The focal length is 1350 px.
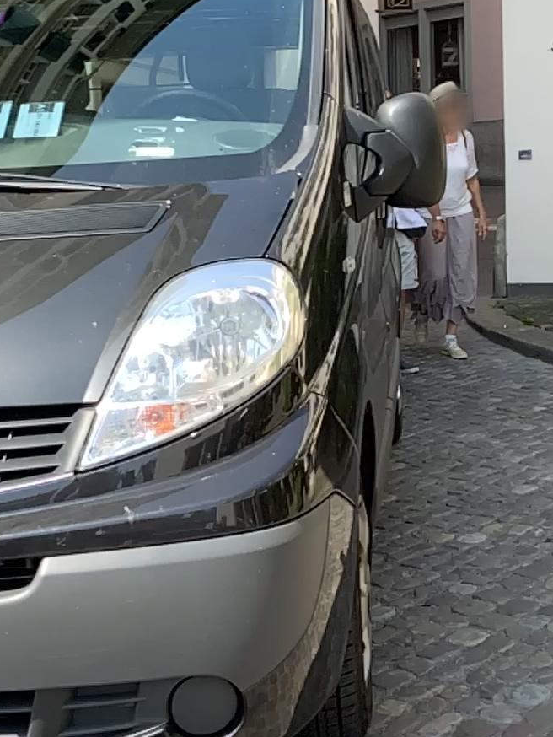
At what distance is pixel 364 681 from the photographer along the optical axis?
3.04m

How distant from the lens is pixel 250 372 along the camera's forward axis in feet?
8.64

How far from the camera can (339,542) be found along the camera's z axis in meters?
2.52

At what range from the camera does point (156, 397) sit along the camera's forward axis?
2.53 meters

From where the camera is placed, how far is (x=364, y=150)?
320 cm

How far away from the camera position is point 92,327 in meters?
2.72

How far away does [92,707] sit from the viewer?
2398 millimetres

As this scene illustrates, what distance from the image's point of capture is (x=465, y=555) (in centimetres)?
429

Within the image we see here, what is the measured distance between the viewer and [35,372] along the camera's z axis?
2606 mm
